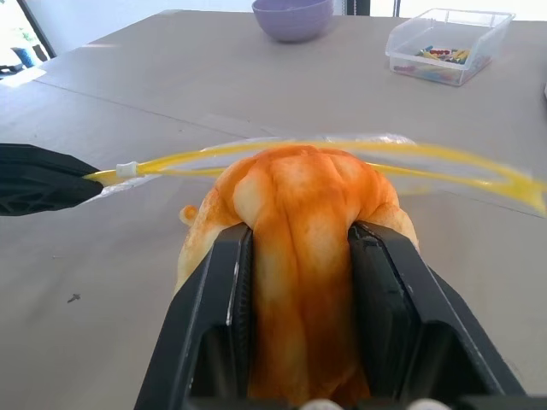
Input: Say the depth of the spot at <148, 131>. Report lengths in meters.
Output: 0.387 meters
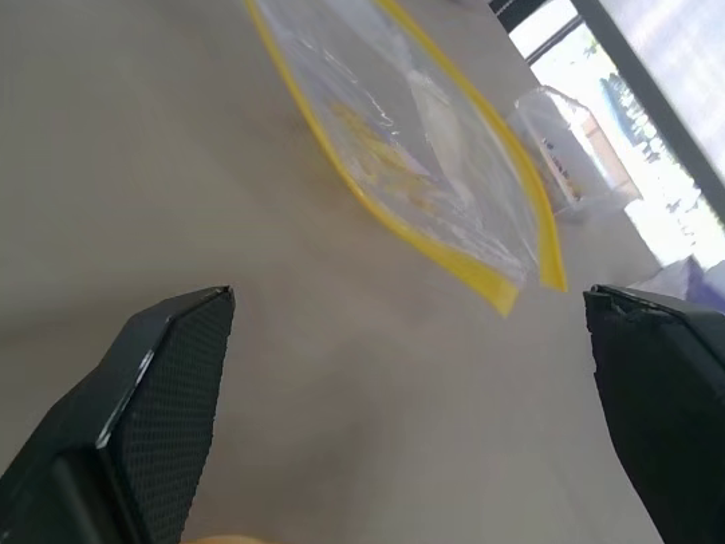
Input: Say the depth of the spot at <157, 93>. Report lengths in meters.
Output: 0.182 meters
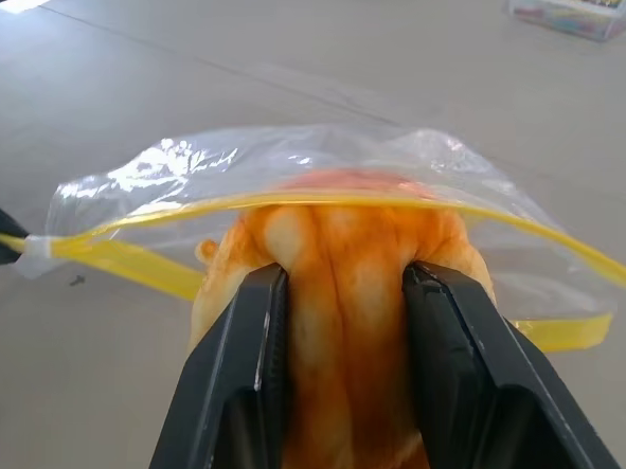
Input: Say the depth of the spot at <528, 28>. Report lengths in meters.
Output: 0.363 meters
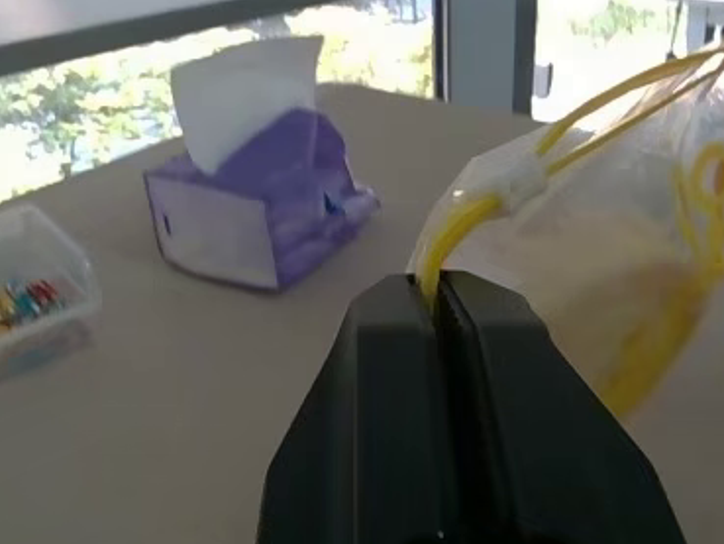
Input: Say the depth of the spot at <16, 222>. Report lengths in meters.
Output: 0.441 meters
